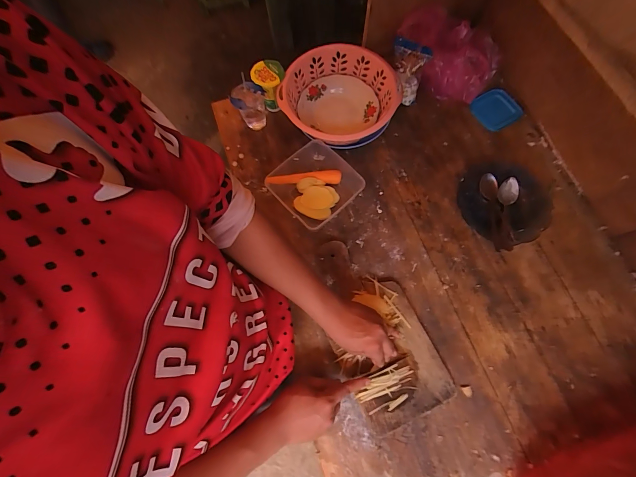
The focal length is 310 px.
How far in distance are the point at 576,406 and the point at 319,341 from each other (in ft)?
1.512

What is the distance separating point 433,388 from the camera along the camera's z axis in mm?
532

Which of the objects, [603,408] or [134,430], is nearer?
[134,430]

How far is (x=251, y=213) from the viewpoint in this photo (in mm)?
385

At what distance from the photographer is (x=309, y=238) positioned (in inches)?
24.99

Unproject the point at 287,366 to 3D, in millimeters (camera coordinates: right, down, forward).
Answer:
(-47, 199, 475)

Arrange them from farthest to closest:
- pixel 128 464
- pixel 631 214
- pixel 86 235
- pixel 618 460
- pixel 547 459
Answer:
pixel 631 214 → pixel 547 459 → pixel 618 460 → pixel 128 464 → pixel 86 235

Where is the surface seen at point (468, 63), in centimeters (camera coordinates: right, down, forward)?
(32.6, -37.9, 66.2)

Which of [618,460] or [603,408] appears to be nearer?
[618,460]

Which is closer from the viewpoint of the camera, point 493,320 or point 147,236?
point 147,236

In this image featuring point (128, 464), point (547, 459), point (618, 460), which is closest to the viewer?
point (128, 464)

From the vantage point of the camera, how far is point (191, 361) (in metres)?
0.284

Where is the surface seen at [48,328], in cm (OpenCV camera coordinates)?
(-15.4, 5.1, 17.5)

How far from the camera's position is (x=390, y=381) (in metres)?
0.539

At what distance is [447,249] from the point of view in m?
0.619

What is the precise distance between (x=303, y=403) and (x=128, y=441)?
0.290 meters

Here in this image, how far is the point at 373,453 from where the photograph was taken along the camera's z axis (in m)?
0.516

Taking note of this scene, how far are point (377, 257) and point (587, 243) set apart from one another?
0.433 metres

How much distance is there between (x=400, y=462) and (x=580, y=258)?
0.523 m

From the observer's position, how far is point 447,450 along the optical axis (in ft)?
1.699

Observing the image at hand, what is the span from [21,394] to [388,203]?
1.958 ft

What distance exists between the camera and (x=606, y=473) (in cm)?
44.3

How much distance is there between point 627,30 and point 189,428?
1.637 feet
